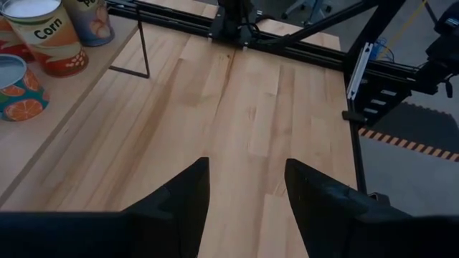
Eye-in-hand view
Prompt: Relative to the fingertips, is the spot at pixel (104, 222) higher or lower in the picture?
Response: Lower

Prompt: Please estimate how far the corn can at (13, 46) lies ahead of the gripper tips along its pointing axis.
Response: 10.2 in

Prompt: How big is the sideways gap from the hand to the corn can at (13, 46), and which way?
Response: 12.9 in to the left

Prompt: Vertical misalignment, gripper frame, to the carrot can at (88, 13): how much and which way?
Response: 4.1 in up

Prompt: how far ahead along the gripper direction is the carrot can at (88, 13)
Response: 11.8 in

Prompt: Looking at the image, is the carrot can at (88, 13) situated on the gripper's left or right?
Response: Left

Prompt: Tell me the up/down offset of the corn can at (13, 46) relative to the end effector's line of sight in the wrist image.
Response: 2.2 in up

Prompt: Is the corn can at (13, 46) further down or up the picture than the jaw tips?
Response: Up

